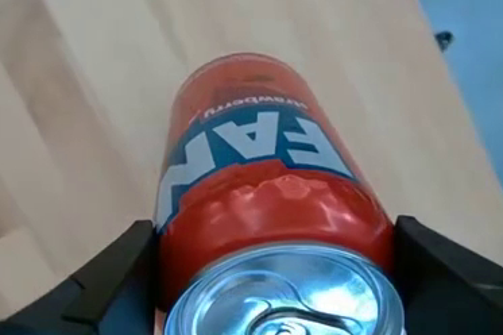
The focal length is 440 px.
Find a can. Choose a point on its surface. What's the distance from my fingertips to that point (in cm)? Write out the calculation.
Where the fingertips would meet: at (271, 247), depth: about 10.9 cm
Can: at (283, 330), depth: about 9.2 cm
Ahead = object depth - fingertip depth = 9.2 - 10.9 = -1.7 cm
Right of the fingertips: about 0.1 cm
Down from the fingertips: about 1.5 cm
Straight-line distance = sqrt(ahead^2 + right^2 + down^2) = sqrt((-1.7)^2 + 0.1^2 + 1.5^2) = 2.3 cm
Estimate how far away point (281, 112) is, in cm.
11.6
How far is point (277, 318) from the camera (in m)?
0.09
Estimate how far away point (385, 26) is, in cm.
26.0
